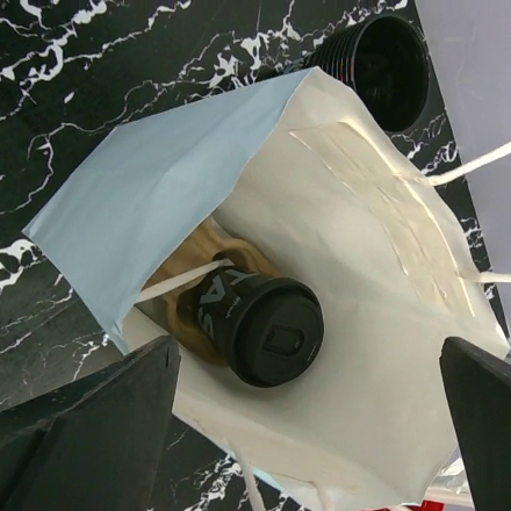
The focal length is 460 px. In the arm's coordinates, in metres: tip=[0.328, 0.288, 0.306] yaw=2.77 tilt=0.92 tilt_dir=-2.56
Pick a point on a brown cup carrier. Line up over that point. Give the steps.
Brown cup carrier: pixel (207, 246)
Where the gripper would land: (99, 263)
Offset right in the picture ≈ 0.057 m
Offset up in the picture ≈ 0.016 m
Picture right, in the arm's axes = (cos(yaw), sin(yaw)) = (cos(2.77), sin(2.77)) = (-0.932, 0.363)
Picture up, in the arm's axes = (-sin(yaw), cos(yaw)) = (-0.363, -0.932)
Move = offset right × picture right + offset up × picture up = 0.057 × (-0.932, 0.363) + 0.016 × (-0.363, -0.932) = (-0.059, 0.006) m
Goal = tip + move = (0.328, 0.288) + (-0.059, 0.006) = (0.269, 0.294) m
Length of the move = √((-0.059)² + 0.006²) = 0.059 m
Already lined up (within 0.02 m)? 0.059 ≥ 0.02, so no
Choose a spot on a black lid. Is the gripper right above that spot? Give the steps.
Black lid: pixel (294, 342)
Where the gripper would land: (99, 263)
Offset right in the picture ≈ 0.087 m
Offset up in the picture ≈ -0.048 m
Picture right, in the arm's axes = (cos(yaw), sin(yaw)) = (cos(2.77), sin(2.77)) = (-0.932, 0.363)
Picture up, in the arm's axes = (-sin(yaw), cos(yaw)) = (-0.363, -0.932)
Move = offset right × picture right + offset up × picture up = 0.087 × (-0.932, 0.363) + (-0.048) × (-0.363, -0.932) = (-0.064, 0.076) m
Goal = tip + move = (0.328, 0.288) + (-0.064, 0.076) = (0.264, 0.364) m
Length of the move = √((-0.064)² + 0.076²) = 0.099 m
Lined up (within 0.02 m)? 0.099 ≥ 0.02, so no
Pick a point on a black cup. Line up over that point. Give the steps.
Black cup: pixel (376, 57)
Where the gripper would land: (99, 263)
Offset right in the picture ≈ 0.220 m
Offset up in the picture ≈ 0.175 m
Picture right, in the arm's axes = (cos(yaw), sin(yaw)) = (cos(2.77), sin(2.77)) = (-0.932, 0.363)
Picture up, in the arm's axes = (-sin(yaw), cos(yaw)) = (-0.363, -0.932)
Move = offset right × picture right + offset up × picture up = 0.220 × (-0.932, 0.363) + 0.175 × (-0.363, -0.932) = (-0.269, -0.083) m
Goal = tip + move = (0.328, 0.288) + (-0.269, -0.083) = (0.059, 0.205) m
Length of the move = √((-0.269)² + (-0.083)²) = 0.282 m
Already lined up (within 0.02 m)? 0.282 ≥ 0.02, so no
